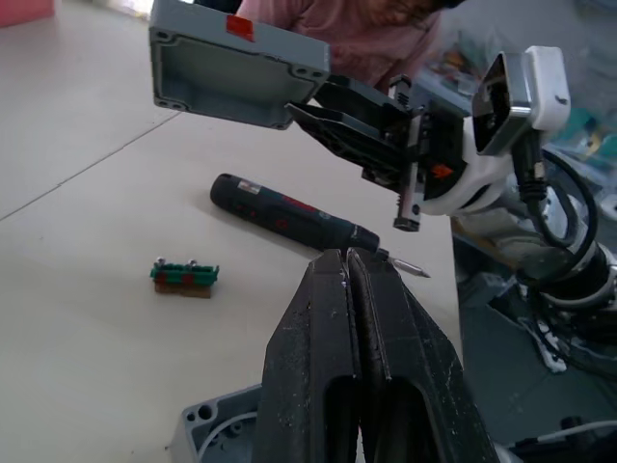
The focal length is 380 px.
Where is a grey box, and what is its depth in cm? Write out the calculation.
Location: (210, 71)
Endpoints: (151, 49), (318, 87)
Size in pixels = sqrt((318 - 151)^2 + (87 - 49)^2) = 171 px
Actual size: about 7.7 cm
Distance = focal length * actual size / size in pixels = 380 * 7.7 / 171 = 17.1 cm
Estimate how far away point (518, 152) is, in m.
0.188
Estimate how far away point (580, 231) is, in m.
0.272
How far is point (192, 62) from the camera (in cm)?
16.9
